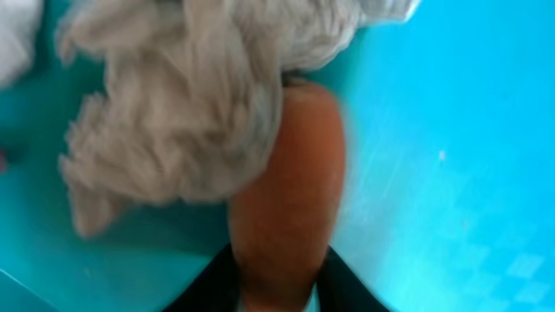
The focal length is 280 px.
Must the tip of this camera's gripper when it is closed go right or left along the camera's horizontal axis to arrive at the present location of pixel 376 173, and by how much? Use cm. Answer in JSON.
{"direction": "right", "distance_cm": 3.3}

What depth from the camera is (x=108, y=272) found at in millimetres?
104

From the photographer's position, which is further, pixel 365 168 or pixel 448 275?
pixel 448 275

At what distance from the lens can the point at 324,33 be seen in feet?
0.204

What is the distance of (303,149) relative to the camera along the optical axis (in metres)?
0.062

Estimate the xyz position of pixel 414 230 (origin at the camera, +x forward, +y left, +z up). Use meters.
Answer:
(0.101, -0.049, -0.027)

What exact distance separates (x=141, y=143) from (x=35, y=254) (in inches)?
2.88

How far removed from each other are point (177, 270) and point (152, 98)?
2.78 inches

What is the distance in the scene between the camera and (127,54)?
6.2 centimetres

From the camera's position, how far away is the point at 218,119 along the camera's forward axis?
0.061m

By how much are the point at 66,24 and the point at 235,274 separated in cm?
7.6

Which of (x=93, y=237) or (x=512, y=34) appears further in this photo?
(x=93, y=237)

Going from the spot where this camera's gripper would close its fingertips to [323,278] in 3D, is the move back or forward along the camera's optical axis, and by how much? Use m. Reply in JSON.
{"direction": "back", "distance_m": 0.020}

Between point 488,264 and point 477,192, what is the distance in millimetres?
37

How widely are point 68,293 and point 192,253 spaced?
53mm

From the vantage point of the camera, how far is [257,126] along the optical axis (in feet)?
0.198

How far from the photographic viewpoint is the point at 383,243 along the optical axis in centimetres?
10.3

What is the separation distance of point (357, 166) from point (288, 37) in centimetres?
4.7

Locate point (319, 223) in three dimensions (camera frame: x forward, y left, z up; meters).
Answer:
(0.070, -0.010, -0.016)

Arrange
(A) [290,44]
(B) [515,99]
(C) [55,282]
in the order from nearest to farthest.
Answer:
(A) [290,44] < (B) [515,99] < (C) [55,282]

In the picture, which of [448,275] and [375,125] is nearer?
[375,125]

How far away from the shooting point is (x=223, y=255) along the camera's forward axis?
80mm

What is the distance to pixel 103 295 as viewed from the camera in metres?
0.108

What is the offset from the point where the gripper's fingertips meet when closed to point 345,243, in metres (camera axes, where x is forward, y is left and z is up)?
(0.006, -0.025, 0.002)

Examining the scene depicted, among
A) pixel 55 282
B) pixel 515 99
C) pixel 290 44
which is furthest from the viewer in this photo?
pixel 55 282

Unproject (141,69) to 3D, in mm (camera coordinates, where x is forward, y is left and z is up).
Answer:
(62, 30, 19)

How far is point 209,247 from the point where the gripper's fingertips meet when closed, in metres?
0.024
